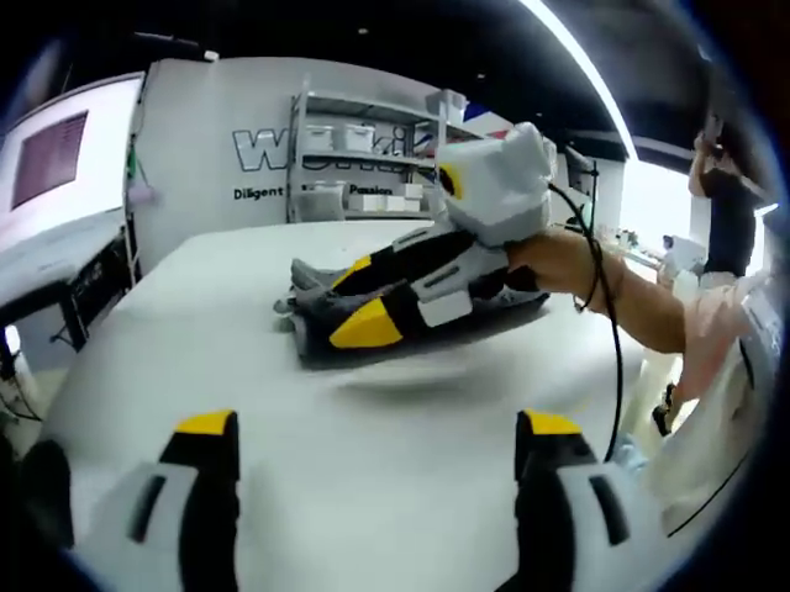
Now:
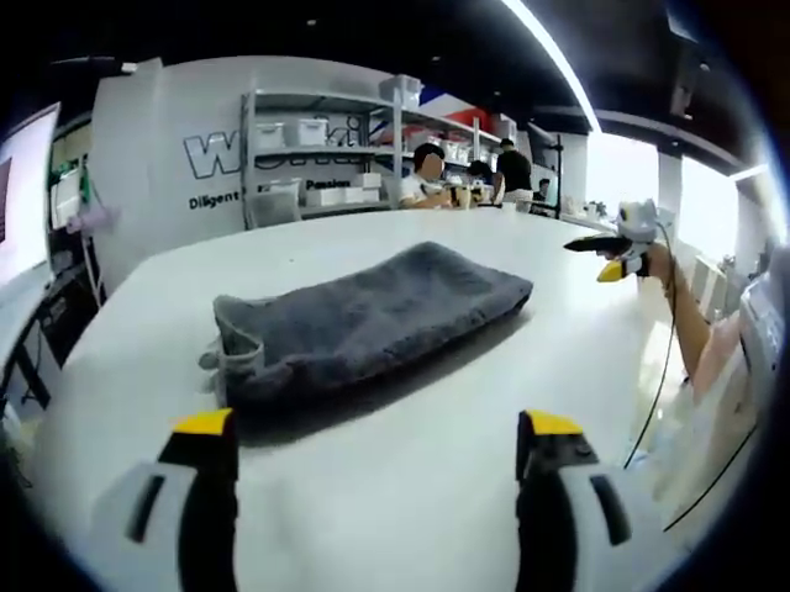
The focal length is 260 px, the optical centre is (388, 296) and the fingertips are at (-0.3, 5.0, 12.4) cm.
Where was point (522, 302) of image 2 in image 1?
[542, 299]
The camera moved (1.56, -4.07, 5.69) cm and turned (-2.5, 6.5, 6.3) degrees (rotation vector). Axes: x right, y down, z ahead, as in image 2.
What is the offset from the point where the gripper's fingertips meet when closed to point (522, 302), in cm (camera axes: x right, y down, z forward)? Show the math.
In image 1: (542, 299)
Lens distortion: too large to triangulate
Depth ≈ 30.4 cm
Right of the camera ≈ 17.4 cm
Down from the camera ≈ 0.8 cm
From the fingertips = (right, down, depth) - fingertips = (17.4, 0.8, 30.4) - (-0.3, 5.0, 12.4) = (17.7, -4.2, 18.0) cm
Is that point where the fingertips would close? no
